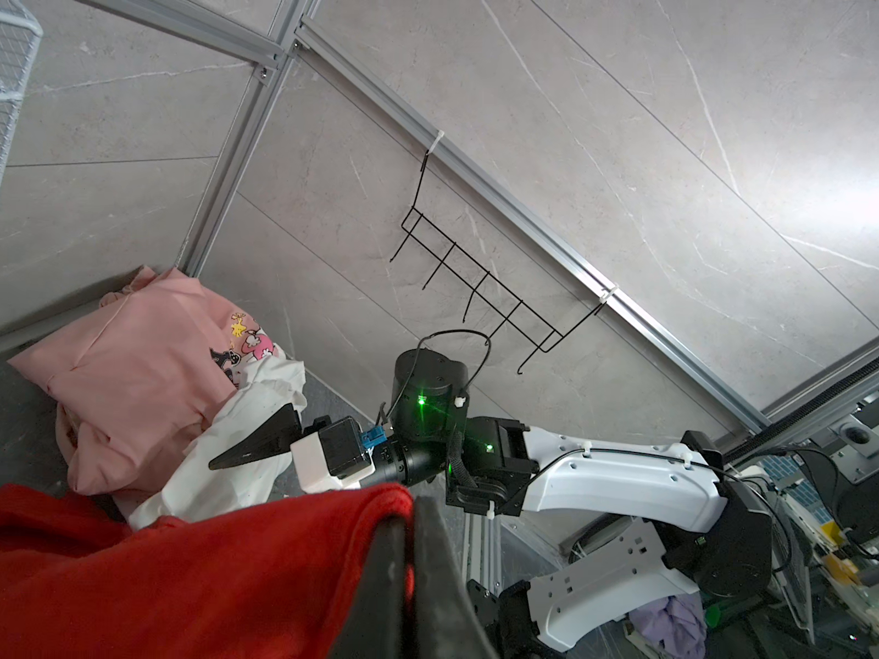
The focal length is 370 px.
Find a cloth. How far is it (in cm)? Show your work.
Pixel: (670, 621)
Opposite edges: (641, 634), (705, 624)
Size in pixels = sqrt((705 - 641)^2 + (634 - 624)^2) = 65 px
Physical size: about 12.3 cm
Distance = focal length * physical size / size in pixels = 370 * 12.3 / 65 = 70.0 cm
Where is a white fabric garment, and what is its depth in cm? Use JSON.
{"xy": [201, 492], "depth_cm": 39.9}
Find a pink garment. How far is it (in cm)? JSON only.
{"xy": [139, 372], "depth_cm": 43.0}
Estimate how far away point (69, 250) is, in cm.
48.7
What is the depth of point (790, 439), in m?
0.625
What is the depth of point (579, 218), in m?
0.600
